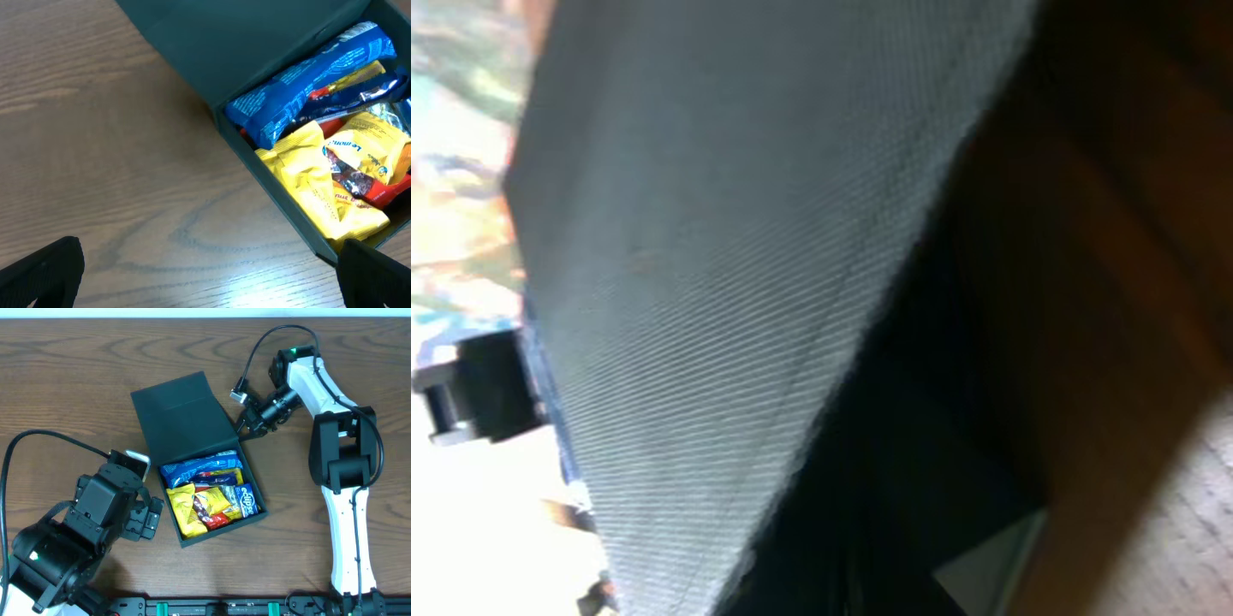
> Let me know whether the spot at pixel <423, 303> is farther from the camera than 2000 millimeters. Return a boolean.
False
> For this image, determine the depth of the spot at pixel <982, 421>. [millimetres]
About 124 millimeters.
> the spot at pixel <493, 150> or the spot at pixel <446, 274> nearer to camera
The spot at pixel <493, 150>.
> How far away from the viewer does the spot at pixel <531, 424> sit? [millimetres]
About 472 millimeters.
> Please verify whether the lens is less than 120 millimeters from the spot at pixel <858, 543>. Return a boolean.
True
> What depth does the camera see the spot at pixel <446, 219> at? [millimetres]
About 1009 millimeters.
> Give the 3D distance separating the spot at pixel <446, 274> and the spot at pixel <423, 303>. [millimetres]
About 93 millimeters.
